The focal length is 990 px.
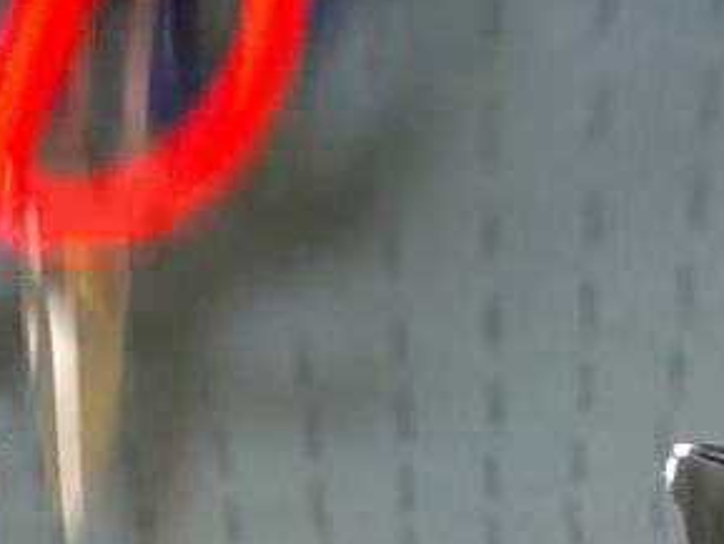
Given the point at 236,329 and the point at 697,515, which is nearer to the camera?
the point at 697,515

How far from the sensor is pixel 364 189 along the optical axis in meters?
0.224

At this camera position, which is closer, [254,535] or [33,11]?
[33,11]

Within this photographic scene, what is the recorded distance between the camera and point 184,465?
0.254 meters

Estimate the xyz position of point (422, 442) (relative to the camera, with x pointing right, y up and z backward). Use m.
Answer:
(0.016, -0.045, -0.262)

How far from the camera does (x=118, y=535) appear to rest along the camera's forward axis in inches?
10.32

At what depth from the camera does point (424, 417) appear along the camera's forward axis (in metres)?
0.258

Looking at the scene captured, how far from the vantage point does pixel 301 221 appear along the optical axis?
22.5 centimetres

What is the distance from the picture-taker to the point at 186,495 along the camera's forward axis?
259 millimetres

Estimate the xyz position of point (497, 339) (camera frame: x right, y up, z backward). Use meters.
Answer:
(0.033, -0.017, -0.250)

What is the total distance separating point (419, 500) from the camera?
0.272 m

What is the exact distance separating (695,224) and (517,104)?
0.056 metres

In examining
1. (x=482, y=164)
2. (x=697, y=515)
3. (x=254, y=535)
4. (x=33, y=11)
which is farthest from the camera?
(x=254, y=535)

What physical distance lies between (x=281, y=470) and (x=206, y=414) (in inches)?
1.09

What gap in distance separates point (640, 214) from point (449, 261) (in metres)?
0.045

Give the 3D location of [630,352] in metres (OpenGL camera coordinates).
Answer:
(0.067, -0.021, -0.259)

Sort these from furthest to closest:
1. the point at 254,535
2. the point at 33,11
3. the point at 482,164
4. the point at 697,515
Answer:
the point at 254,535, the point at 482,164, the point at 33,11, the point at 697,515

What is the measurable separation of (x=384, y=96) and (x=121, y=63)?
0.063 metres

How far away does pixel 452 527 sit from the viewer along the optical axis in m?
0.278

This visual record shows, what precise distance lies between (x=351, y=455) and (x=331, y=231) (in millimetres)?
67

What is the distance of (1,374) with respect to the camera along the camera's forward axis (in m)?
0.229

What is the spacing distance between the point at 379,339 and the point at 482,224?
37mm

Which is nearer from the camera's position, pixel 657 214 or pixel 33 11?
pixel 33 11
